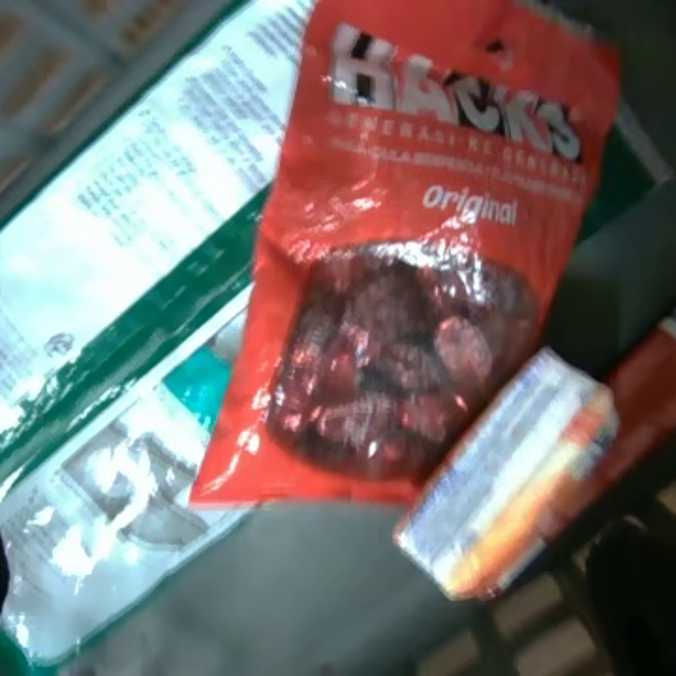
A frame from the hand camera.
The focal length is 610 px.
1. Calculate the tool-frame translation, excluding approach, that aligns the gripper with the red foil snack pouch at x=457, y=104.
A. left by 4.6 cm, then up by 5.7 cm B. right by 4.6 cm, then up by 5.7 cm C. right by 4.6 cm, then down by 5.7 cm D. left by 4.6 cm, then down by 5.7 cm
B. right by 4.6 cm, then up by 5.7 cm
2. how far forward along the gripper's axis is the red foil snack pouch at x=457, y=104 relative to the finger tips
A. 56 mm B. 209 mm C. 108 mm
C. 108 mm
